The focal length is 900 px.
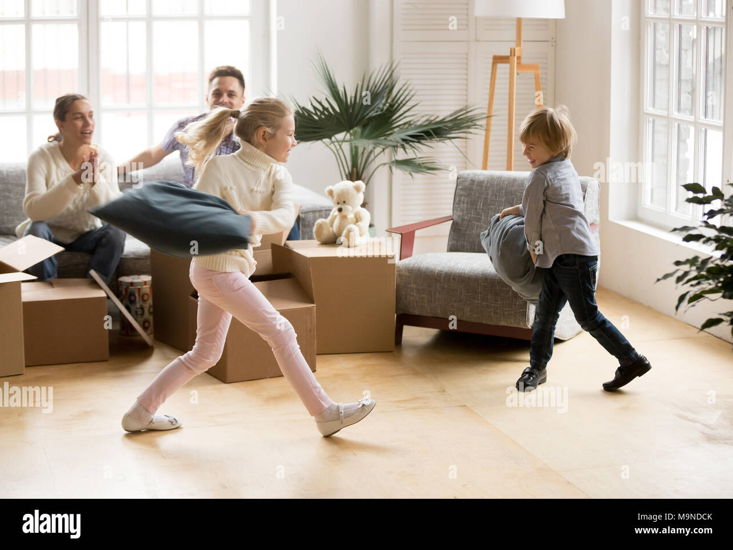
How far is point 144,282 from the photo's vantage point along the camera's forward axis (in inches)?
165

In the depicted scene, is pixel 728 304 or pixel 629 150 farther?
pixel 629 150

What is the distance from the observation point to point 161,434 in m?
3.11

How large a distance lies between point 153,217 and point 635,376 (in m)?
1.94

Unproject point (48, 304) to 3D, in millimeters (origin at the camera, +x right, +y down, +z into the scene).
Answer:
(-1348, 126, 3798)

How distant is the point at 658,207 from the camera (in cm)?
492

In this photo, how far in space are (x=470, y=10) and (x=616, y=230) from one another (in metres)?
1.65

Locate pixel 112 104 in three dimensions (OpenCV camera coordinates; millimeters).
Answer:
(-1552, -1043, 5482)

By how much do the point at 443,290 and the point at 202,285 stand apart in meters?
1.44

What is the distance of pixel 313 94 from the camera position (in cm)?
555

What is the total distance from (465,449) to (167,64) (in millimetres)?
3493

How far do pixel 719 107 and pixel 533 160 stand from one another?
4.93 feet

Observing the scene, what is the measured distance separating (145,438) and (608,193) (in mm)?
3126

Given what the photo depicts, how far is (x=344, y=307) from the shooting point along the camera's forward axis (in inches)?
157

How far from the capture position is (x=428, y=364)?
12.8 feet

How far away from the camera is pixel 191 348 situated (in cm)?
398

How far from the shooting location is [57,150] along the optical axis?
4.18 meters

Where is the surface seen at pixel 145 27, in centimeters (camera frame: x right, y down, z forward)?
(-134, -150, 543)

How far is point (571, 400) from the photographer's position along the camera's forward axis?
3443 mm

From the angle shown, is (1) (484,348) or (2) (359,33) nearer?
(1) (484,348)
